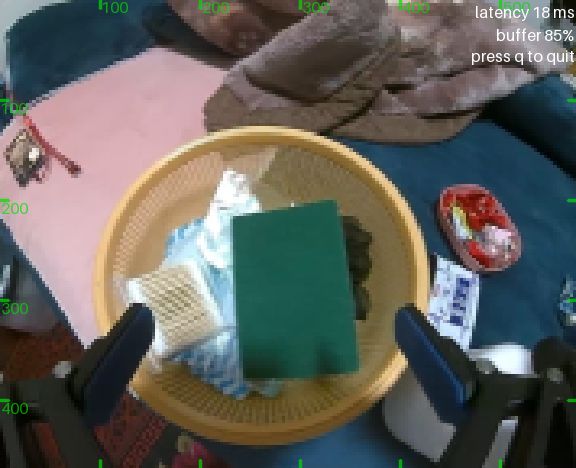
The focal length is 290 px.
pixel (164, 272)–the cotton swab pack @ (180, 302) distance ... 3.1 centimeters.
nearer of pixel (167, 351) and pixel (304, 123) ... Pixel (167, 351).
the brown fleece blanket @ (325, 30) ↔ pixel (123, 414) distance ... 93.4 centimeters.
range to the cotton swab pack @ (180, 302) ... 23.1 centimeters.
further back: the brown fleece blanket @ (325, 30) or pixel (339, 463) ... The brown fleece blanket @ (325, 30).
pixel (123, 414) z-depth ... 57.3 centimeters.
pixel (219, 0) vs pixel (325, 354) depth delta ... 20.9 centimeters.
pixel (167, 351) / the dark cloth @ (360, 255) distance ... 19.3 centimeters.
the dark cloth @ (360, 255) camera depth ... 26.8 centimeters.
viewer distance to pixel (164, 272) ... 23.8 centimeters.
